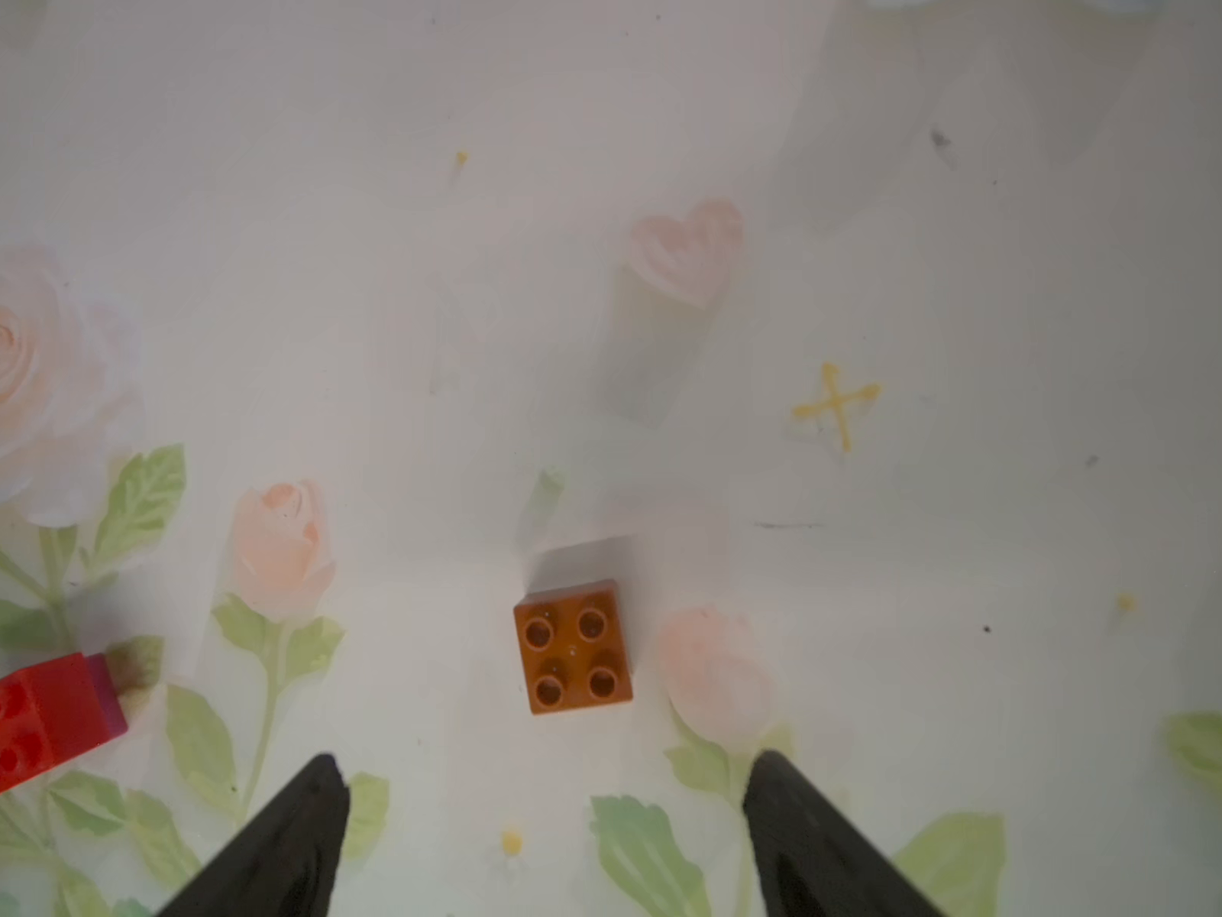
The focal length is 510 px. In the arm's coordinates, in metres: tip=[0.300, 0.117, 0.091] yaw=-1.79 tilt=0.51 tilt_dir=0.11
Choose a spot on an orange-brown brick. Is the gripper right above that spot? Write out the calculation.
Orange-brown brick: pixel (573, 648)
Where the gripper would land: (584, 662)
Gap right in the image ≈ -0.003 m
Gap up in the image ≈ 0.004 m
Image right, in the arm's axes = (cos(yaw), sin(yaw)) = (cos(-1.79), sin(-1.79)) = (-0.217, -0.976)
Image up, in the arm's axes = (-sin(yaw), cos(yaw)) = (0.976, -0.217)
Move = gap right × image right + gap up × image up = -0.003 × (-0.217, -0.976) + 0.004 × (0.976, -0.217) = (0.005, 0.002) m
Goal = tip + move = (0.300, 0.117) + (0.005, 0.002) = (0.305, 0.119) m
Distance to move = √(0.005² + 0.002²) = 0.005 m
Lined up (within 0.02 m)? 0.005 < 0.02, so yes
